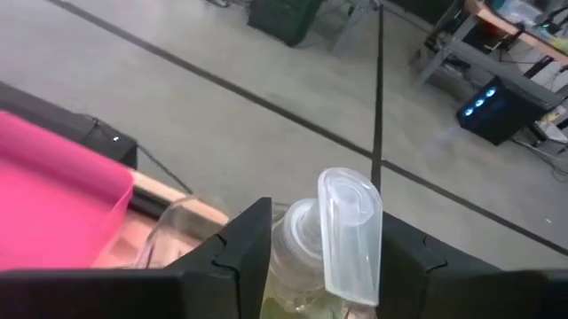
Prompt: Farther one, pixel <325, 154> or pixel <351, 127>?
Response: pixel <351, 127>

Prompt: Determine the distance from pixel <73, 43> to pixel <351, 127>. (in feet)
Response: 6.1 ft

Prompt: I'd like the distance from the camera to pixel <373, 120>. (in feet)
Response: 7.6 ft

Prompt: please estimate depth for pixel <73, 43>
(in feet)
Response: 5.5 ft

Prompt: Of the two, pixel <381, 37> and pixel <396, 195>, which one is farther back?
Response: pixel <381, 37>

